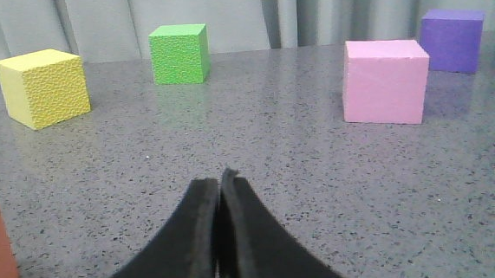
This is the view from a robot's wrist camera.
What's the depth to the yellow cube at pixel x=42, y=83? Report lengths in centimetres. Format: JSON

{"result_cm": 40.2}

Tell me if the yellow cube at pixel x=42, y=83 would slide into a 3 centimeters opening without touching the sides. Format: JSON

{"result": false}

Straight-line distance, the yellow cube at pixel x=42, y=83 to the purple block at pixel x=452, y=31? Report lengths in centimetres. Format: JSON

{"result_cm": 43.2}

